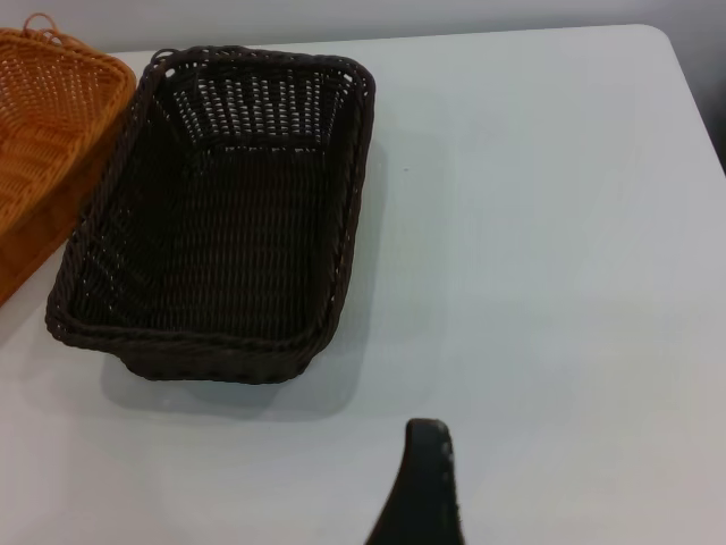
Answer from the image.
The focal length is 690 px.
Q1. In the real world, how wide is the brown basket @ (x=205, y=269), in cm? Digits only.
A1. 20.6

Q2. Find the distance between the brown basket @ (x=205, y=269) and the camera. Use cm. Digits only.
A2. 59.1

